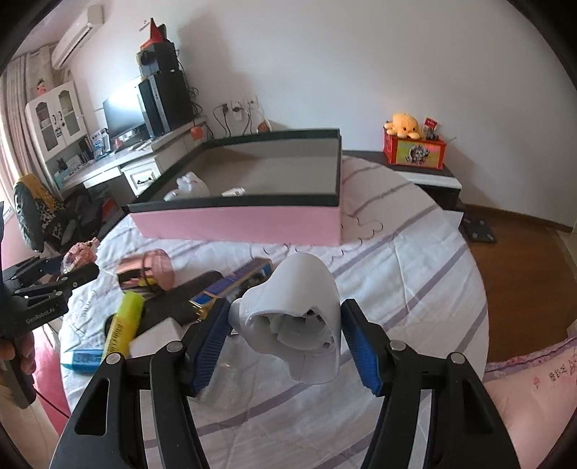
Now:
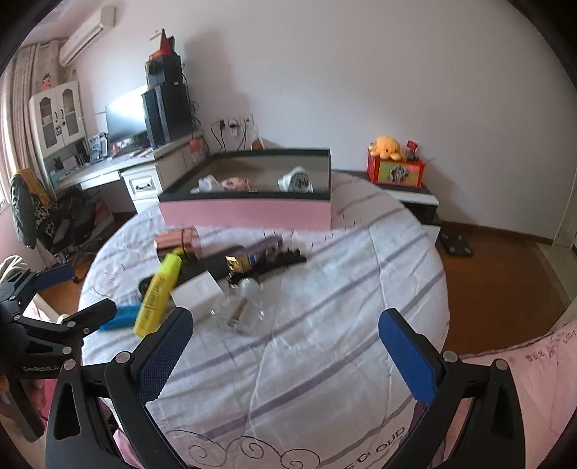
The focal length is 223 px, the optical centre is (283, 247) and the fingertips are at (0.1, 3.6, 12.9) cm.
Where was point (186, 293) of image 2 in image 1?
[144, 347]
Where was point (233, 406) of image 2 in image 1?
out of view
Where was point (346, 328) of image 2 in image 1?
[349, 414]
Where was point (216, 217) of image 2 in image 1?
[195, 228]
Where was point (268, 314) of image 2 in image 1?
[244, 382]
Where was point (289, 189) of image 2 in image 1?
[288, 186]
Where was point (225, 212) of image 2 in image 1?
[205, 223]
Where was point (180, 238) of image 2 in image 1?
[141, 267]
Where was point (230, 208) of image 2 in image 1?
[210, 218]
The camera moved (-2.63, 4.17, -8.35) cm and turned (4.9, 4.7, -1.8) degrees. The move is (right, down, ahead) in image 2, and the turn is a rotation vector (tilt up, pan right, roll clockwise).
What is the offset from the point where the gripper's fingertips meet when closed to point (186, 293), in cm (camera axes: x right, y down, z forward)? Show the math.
Same point in image 1: (144, 347)
Lens distortion: too large to triangulate
Depth by eye ~ 20.6 cm
Right of the camera ~ -9.8 cm
Down from the camera ~ 4.6 cm
Offset = (right, down, depth) - fingertips = (-9.8, 4.6, 20.6) - (0.1, 3.6, 12.9) = (-9.9, 1.0, 7.7) cm
Would the fingertips close on that exact spot? no
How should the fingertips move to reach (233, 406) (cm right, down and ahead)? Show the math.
Same point in image 1: out of view, so can't triangulate
Depth by eye ~ 13.3 cm
Right of the camera ~ -3.8 cm
Down from the camera ~ 11.9 cm
Offset = (right, down, depth) - fingertips = (-3.8, 11.9, 13.3) - (0.1, 3.6, 12.9) = (-3.9, 8.3, 0.4) cm
Would the fingertips close on that exact spot? no
